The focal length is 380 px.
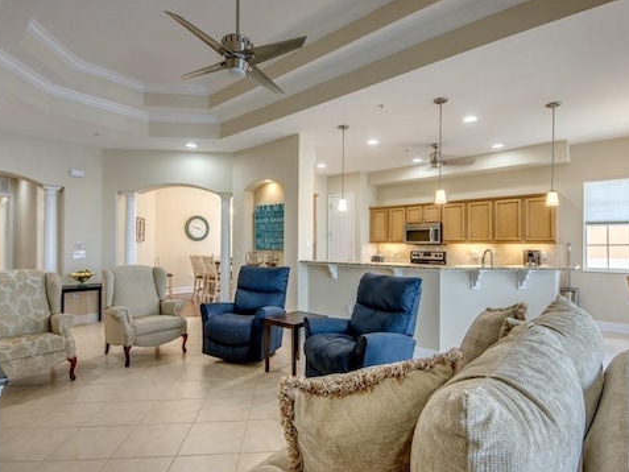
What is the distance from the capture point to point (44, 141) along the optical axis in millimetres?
5717

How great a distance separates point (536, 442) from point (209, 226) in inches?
407

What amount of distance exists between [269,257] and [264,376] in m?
2.47

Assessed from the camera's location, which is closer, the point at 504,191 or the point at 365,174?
the point at 504,191

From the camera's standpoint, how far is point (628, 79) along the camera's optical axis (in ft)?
11.8

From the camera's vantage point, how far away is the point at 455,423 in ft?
2.14

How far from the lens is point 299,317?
13.0ft

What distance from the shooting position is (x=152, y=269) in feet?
15.6

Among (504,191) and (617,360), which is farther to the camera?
(504,191)

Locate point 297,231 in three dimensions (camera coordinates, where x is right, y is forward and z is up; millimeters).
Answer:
(-238, 5358, 65)

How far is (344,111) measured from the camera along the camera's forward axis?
4.48 metres

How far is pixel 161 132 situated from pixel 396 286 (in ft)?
13.7

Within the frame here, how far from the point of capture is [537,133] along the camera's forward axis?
5.51m

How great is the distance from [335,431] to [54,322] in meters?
3.64

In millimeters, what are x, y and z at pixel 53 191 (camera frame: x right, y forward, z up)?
(-4010, 5888, 679)

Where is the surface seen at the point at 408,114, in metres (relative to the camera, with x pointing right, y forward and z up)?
(1.14, 4.60, 1.48)

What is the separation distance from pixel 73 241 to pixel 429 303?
5.39 metres

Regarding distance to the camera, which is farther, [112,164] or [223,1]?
[112,164]

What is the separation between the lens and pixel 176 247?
9931 millimetres

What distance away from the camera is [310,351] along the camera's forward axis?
10.6ft

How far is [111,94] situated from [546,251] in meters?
7.09

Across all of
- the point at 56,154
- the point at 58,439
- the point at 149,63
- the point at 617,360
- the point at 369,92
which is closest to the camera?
the point at 617,360

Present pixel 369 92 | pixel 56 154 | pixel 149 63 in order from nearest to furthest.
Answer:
pixel 369 92 → pixel 149 63 → pixel 56 154
